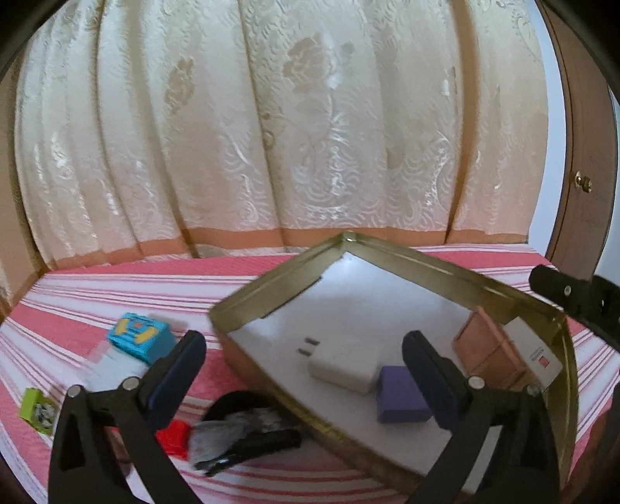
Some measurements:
am i right that the gold tray near (271, 295) is further from camera than the point at (338, 180)
Options: Yes | No
-> No
Which lies at the greater depth: the point at (229, 389) or the point at (318, 278)?
Options: the point at (318, 278) | the point at (229, 389)
-> the point at (318, 278)
Estimate how far from the lens the point at (441, 228) is.
Options: 33.7 cm | 16.1 cm | 7.6 cm
-> 33.7 cm
How much distance separates the camera from the point at (419, 418)?
Options: 44.3 cm | 23.2 cm | 12.1 cm
-> 12.1 cm
